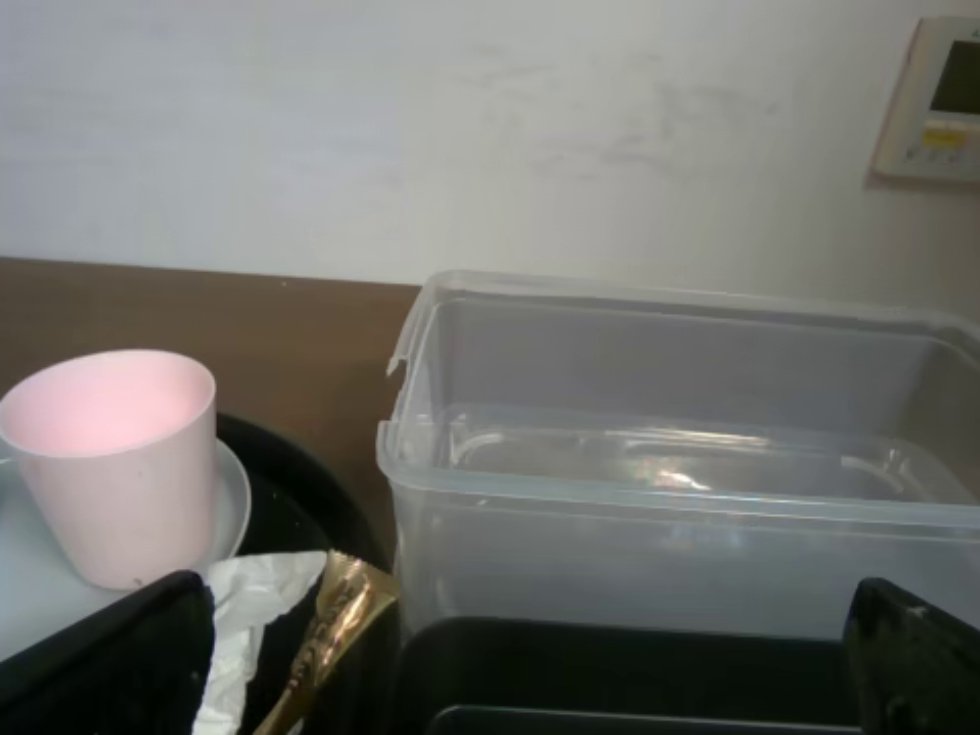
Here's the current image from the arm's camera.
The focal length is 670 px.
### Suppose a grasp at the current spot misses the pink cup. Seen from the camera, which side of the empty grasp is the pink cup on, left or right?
left

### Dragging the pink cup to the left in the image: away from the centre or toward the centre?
away from the centre

